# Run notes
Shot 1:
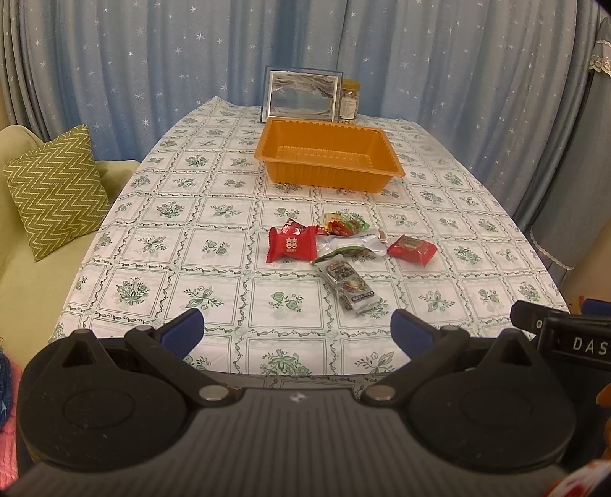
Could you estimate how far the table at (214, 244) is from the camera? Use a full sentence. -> The range from the camera to the table at (214, 244) is 39.4cm.
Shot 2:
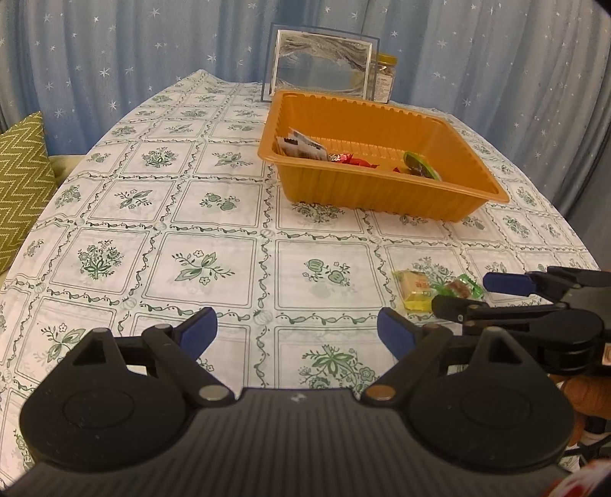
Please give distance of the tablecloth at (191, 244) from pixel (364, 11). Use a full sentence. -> The estimated distance from pixel (364, 11) to the tablecloth at (191, 244) is 71.7cm.
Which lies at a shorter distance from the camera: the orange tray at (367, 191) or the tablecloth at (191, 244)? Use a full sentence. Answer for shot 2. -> Out of the orange tray at (367, 191) and the tablecloth at (191, 244), closest to the camera is the tablecloth.
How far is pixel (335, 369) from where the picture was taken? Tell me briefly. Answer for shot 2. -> Pixel (335, 369) has a depth from the camera of 16.9cm.
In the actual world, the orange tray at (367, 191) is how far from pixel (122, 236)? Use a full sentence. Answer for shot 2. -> Measured in 3D, the distance from the orange tray at (367, 191) to pixel (122, 236) is 23.6cm.
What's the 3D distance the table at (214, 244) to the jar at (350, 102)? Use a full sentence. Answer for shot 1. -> The vector from the table at (214, 244) to the jar at (350, 102) has a length of 62.5cm.
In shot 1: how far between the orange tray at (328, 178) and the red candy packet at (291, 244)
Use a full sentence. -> The orange tray at (328, 178) and the red candy packet at (291, 244) are 19.1cm apart.
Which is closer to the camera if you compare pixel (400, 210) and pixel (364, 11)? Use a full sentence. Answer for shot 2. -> Of pixel (400, 210) and pixel (364, 11), the shallower in depth is pixel (400, 210).
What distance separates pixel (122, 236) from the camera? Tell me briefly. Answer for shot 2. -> Measured from the camera, pixel (122, 236) is 22.7cm away.
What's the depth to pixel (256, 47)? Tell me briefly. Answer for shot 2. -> The picture puts pixel (256, 47) at a depth of 62.1cm.
